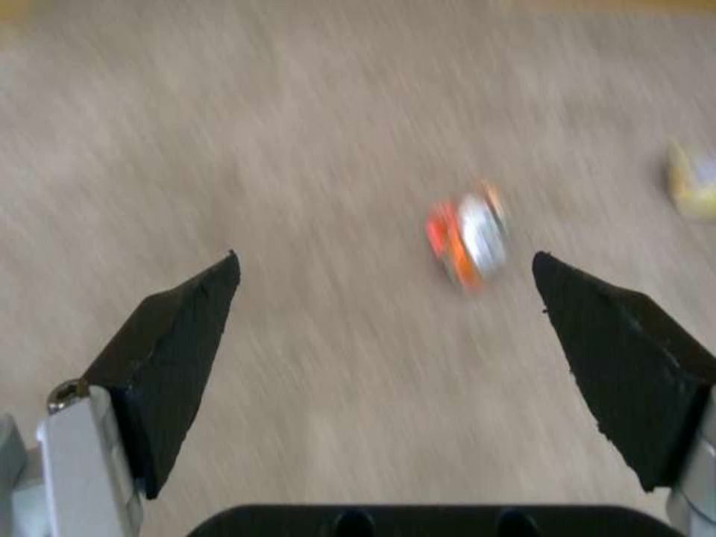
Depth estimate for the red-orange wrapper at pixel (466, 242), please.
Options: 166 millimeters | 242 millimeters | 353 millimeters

353 millimeters

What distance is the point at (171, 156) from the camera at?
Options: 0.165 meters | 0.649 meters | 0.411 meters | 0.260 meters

0.411 meters

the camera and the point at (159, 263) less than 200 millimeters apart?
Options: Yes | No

No

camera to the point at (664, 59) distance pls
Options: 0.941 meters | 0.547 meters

0.547 meters

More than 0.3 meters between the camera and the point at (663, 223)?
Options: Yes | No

Yes

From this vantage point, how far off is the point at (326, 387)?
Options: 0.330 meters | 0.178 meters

0.330 meters

